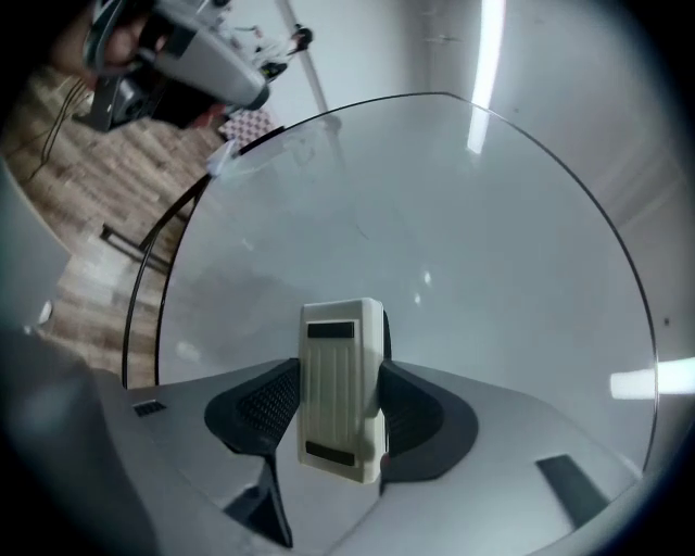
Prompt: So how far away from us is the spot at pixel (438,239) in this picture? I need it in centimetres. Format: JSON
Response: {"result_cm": 15.1}

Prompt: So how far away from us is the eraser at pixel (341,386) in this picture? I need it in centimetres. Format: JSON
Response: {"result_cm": 9.5}

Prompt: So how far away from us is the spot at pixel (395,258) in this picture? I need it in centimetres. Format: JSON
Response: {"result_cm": 15.4}

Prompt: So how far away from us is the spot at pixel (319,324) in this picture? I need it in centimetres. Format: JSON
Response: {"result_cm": 10.8}

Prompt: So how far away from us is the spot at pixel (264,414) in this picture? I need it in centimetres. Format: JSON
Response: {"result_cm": 7.0}

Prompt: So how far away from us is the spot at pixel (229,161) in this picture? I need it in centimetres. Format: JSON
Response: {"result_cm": 43.7}

